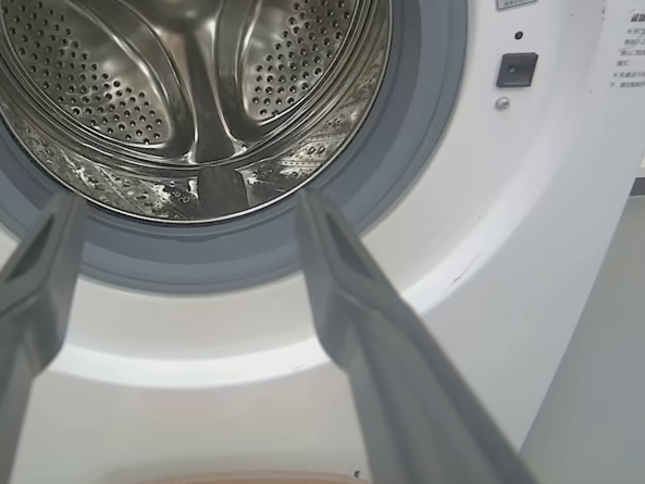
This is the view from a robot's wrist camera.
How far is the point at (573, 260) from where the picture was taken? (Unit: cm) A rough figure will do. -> About 45 centimetres.
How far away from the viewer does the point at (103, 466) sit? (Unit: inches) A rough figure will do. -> About 19 inches.
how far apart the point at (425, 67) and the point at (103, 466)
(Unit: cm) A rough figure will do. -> About 43 centimetres.
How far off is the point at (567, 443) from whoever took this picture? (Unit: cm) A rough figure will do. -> About 73 centimetres.
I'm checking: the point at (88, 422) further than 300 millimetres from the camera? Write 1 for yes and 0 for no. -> 1
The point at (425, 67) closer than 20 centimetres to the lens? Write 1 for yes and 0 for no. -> 0
